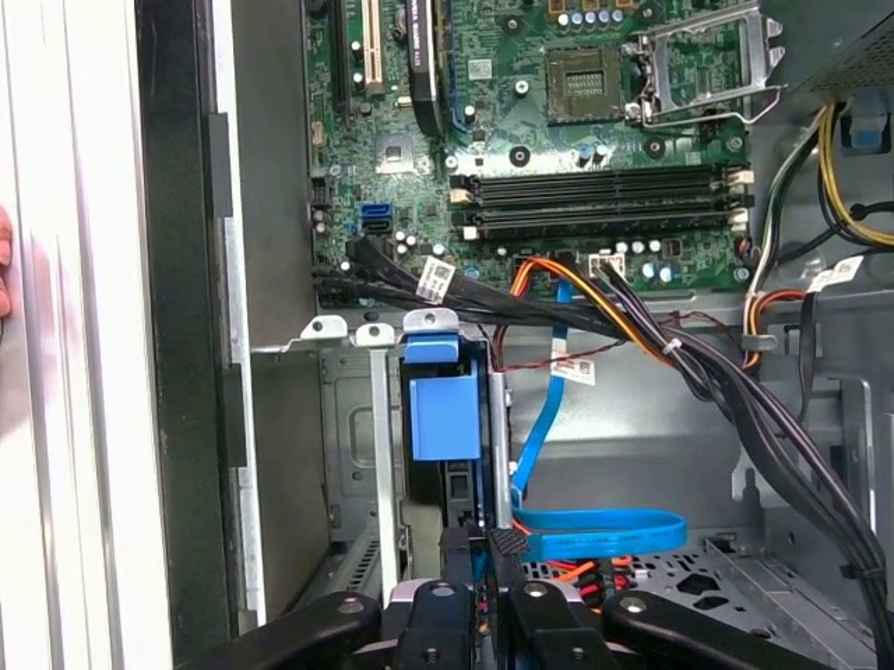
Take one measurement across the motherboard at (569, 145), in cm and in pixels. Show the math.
Real size ≈ 24.3 cm
Endpoints: (312, 145), (746, 145)
Size in pixels = 746 - 312 = 434 px
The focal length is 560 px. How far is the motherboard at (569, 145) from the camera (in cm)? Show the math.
Distance from the camera = focal length × real size / size in pixels = 560 × 24.3 / 434 = 31.4 cm
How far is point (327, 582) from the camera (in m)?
0.272
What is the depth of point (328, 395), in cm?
33.5
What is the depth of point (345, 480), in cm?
33.5
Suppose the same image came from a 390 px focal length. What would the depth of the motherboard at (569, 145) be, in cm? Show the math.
Distance from the camera = focal length × real size / size in pixels = 390 × 24.3 / 434 = 21.8 cm
